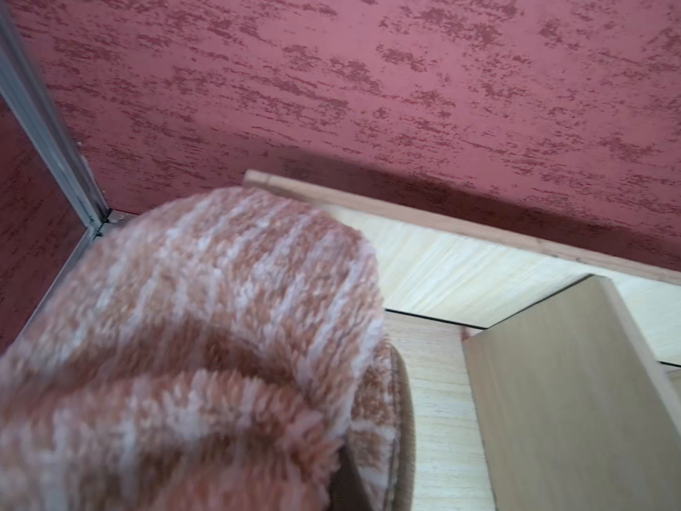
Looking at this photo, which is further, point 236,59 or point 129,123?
point 129,123

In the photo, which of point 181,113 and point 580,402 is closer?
point 580,402

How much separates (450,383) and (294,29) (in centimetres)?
34.5

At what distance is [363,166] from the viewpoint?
1.412 feet

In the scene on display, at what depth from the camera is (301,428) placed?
0.197 feet

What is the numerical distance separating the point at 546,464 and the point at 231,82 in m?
0.42

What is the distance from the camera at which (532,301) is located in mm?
203

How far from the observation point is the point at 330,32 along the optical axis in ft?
0.97

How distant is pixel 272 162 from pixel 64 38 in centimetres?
26.7

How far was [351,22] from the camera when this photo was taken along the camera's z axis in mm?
290

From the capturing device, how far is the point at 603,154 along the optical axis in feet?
1.34

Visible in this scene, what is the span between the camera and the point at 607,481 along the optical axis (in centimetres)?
14.5

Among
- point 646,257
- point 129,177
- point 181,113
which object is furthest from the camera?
point 646,257

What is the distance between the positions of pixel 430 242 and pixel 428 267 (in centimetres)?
2.3

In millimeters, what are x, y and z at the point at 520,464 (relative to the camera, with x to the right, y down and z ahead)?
(107, 117, 186)

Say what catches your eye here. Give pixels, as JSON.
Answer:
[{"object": "cloth", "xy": [179, 355]}]

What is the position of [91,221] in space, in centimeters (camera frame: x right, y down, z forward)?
(-45.8, -5.9, 48.9)

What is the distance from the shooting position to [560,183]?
45.0 cm
